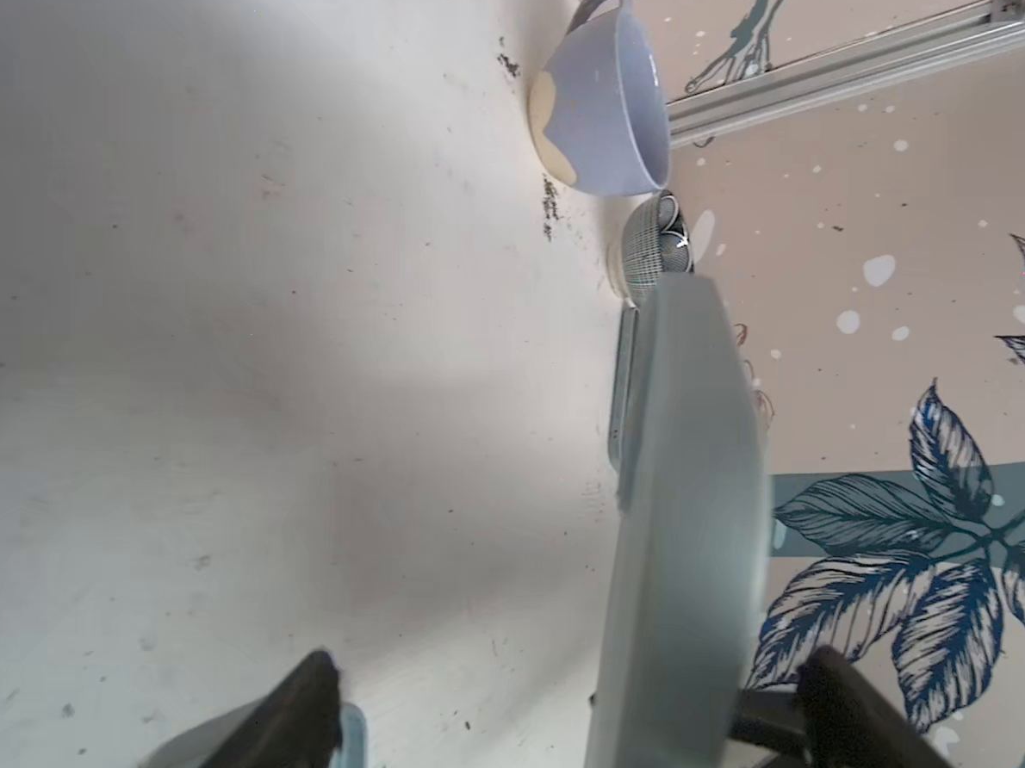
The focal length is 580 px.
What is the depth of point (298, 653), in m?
0.197
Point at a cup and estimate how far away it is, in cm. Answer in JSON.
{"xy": [597, 90], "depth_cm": 36.2}
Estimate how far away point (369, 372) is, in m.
0.243
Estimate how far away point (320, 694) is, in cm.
8.7
